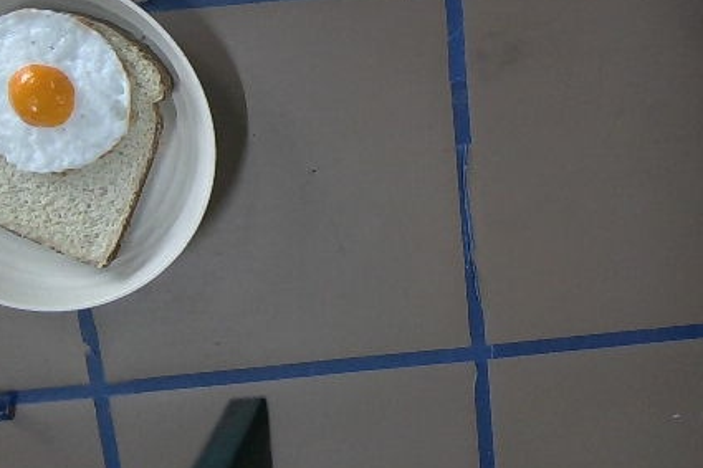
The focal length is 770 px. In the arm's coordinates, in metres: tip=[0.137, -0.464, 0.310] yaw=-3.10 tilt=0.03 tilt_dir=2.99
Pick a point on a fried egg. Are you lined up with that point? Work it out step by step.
Fried egg: at (47, 91)
Where the gripper would land: (445, 169)
Gap right in the image: about -0.221 m
Gap up in the image: about 0.056 m
Image right, in the arm's axes = (cos(yaw), sin(yaw)) = (cos(-3.10), sin(-3.10)) = (-0.999, -0.042)
Image up, in the arm's axes = (-sin(yaw), cos(yaw)) = (0.042, -0.999)
Move = gap right * image right + gap up * image up = -0.221 * (-0.999, -0.042) + 0.056 * (0.042, -0.999) = (0.223, -0.047) m
Goal = tip + move = (0.137, -0.464) + (0.223, -0.047) = (0.360, -0.511) m
Length of the move = sqrt(0.223^2 + (-0.047)^2) = 0.228 m
Lined up (within 0.02 m)? 0.228 >= 0.02, so no
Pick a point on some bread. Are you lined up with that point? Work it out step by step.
Bread: at (76, 212)
Where the gripper would land: (445, 169)
Gap right in the image: about -0.217 m
Gap up in the image: about -0.016 m
Image right, in the arm's axes = (cos(yaw), sin(yaw)) = (cos(-3.10), sin(-3.10)) = (-0.999, -0.042)
Image up, in the arm's axes = (-sin(yaw), cos(yaw)) = (0.042, -0.999)
Move = gap right * image right + gap up * image up = -0.217 * (-0.999, -0.042) + (-0.016) * (0.042, -0.999) = (0.216, 0.025) m
Goal = tip + move = (0.137, -0.464) + (0.216, 0.025) = (0.353, -0.439) m
Length of the move = sqrt(0.216^2 + 0.025^2) = 0.217 m
Lined up (within 0.02 m)? 0.217 >= 0.02, so no
